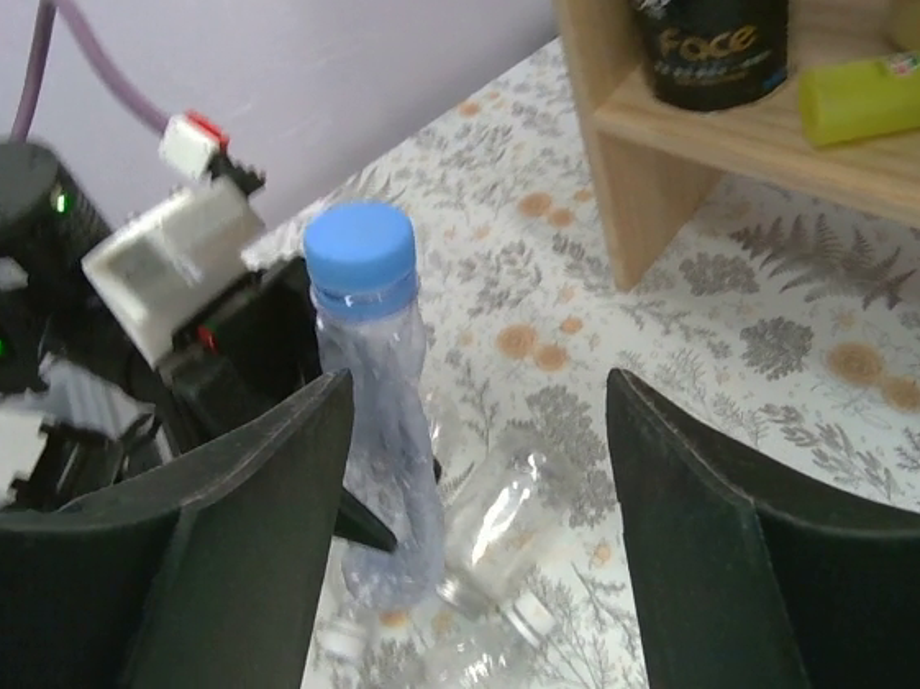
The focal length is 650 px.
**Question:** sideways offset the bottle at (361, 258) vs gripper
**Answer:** Left 3.2 centimetres

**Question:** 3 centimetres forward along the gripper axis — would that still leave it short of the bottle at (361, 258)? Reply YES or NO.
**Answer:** YES

